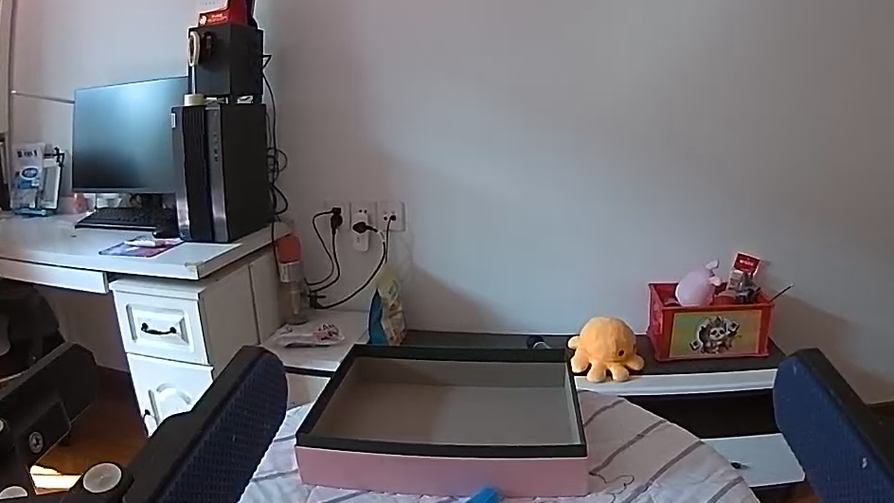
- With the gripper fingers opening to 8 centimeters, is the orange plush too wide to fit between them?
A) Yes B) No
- A
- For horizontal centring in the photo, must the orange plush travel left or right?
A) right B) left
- B
